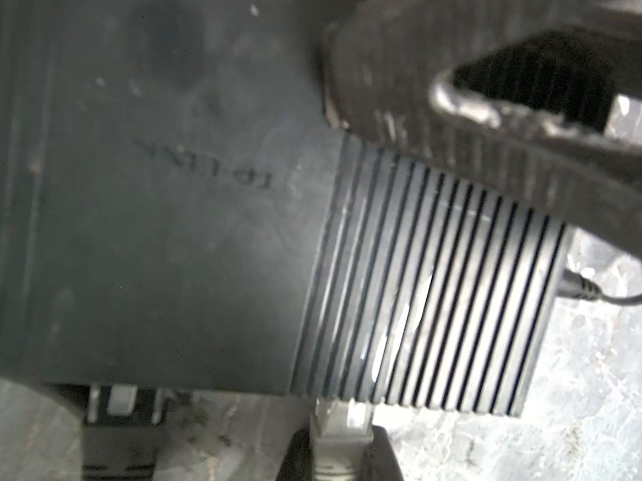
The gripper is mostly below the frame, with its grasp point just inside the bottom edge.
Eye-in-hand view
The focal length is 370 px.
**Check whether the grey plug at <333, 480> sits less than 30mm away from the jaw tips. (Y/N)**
Y.

